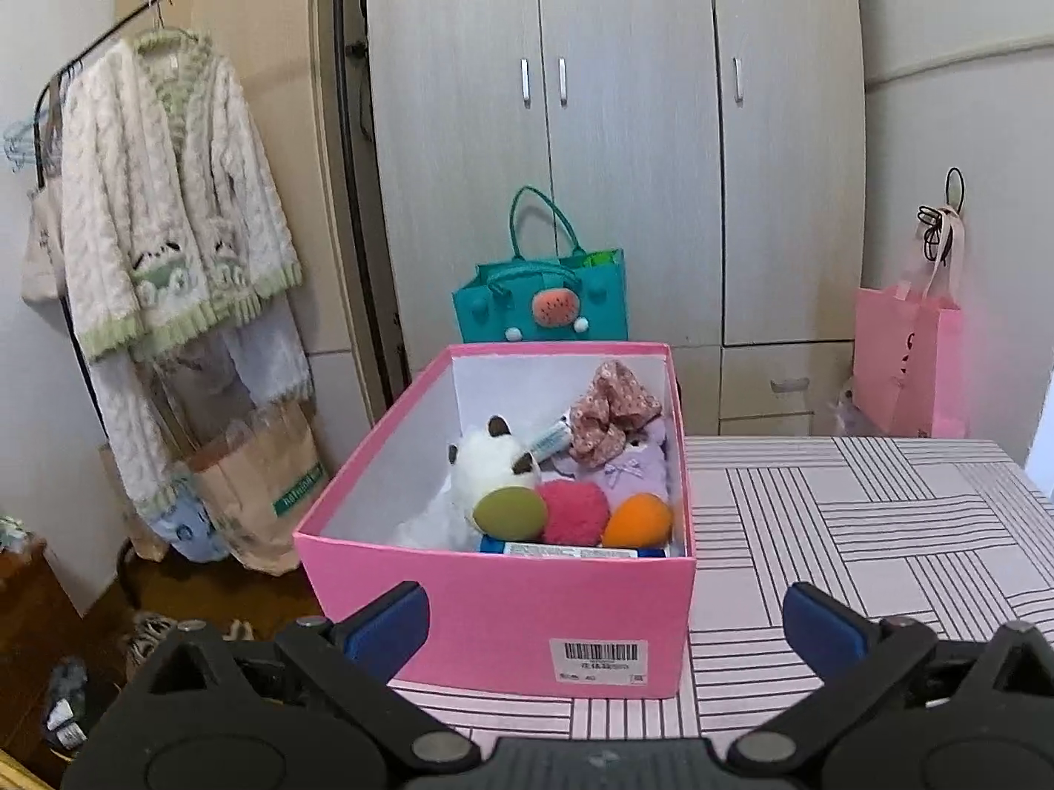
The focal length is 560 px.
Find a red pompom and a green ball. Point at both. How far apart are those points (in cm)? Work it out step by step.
Red pompom: pixel (578, 510), depth ≈ 40.4 cm
Green ball: pixel (508, 513), depth ≈ 38.2 cm
Difference in the image plane ≈ 4.8 cm
Depth difference = 40.4 - 38.2 = 2.2 cm
Straight-line distance = sqrt(difference in the image plane^2 + depth difference^2) = sqrt(4.8^2 + 2.2^2) = 5.3 cm
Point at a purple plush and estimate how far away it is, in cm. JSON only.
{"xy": [640, 470], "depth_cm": 44.9}
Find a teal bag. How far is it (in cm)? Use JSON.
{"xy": [491, 306], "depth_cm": 94.3}
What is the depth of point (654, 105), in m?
0.95
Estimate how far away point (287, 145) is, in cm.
98.5
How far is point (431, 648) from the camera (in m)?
0.28
